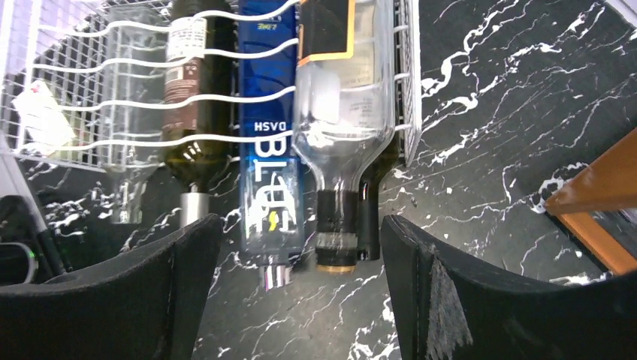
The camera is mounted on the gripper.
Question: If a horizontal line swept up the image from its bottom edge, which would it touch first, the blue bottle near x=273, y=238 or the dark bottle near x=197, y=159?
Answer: The blue bottle.

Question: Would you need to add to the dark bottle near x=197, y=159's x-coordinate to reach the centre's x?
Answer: Yes.

